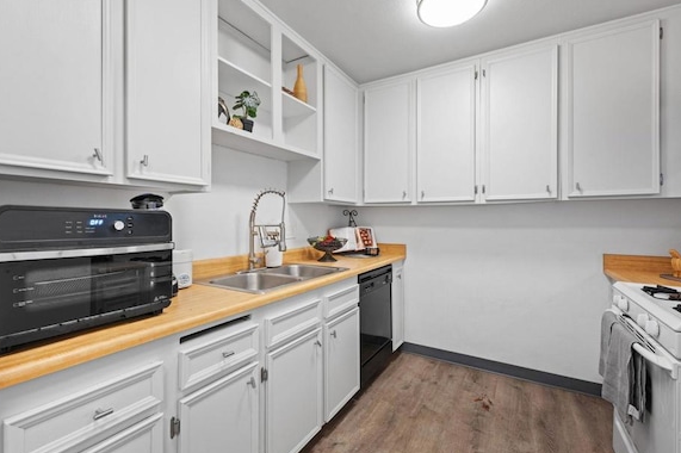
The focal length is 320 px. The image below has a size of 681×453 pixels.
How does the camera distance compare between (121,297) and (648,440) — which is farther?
(648,440)

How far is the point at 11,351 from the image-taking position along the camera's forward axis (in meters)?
0.79

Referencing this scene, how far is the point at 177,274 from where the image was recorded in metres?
1.49

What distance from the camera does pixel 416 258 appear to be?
2.98m

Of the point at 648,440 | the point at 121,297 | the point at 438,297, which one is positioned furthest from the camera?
the point at 438,297

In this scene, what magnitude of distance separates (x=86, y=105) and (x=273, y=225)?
4.49 feet

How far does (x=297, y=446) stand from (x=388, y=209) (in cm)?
209

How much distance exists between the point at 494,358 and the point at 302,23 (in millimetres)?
2866

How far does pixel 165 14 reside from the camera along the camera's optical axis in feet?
4.28

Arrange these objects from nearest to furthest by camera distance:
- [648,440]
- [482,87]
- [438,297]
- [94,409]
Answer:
1. [94,409]
2. [648,440]
3. [482,87]
4. [438,297]

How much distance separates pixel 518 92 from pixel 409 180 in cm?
96

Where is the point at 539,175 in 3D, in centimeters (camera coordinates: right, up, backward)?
(135, 34, -220)

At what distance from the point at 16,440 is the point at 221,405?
591 millimetres

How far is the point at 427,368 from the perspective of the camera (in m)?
2.70

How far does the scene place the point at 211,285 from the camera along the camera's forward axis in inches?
65.1

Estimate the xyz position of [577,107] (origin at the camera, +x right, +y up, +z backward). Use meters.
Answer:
(1.53, 0.76, -2.09)

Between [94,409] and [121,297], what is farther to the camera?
[121,297]

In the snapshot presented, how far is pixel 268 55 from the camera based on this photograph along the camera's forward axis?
7.46 ft

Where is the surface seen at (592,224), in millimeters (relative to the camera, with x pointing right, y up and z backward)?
(1793, 12, -2323)

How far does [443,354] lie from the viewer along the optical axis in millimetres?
2842

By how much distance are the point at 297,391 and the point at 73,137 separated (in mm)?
1408

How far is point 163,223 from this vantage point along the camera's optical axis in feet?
3.78

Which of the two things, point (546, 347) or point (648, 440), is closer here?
point (648, 440)
